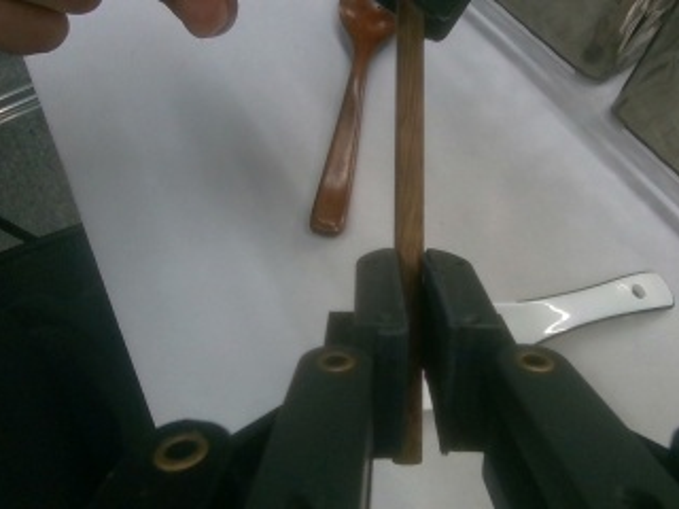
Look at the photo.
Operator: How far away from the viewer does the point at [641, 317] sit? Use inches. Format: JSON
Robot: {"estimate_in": 7.2}
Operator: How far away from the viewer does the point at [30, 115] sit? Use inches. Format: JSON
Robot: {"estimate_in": 44.4}
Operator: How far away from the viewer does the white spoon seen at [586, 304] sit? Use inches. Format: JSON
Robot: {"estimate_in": 6.9}
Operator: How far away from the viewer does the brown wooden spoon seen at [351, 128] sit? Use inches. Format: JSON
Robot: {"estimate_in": 8.9}
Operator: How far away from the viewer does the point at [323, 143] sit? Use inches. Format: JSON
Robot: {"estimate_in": 9.1}
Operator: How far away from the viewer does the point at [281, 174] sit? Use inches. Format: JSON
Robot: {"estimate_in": 8.9}
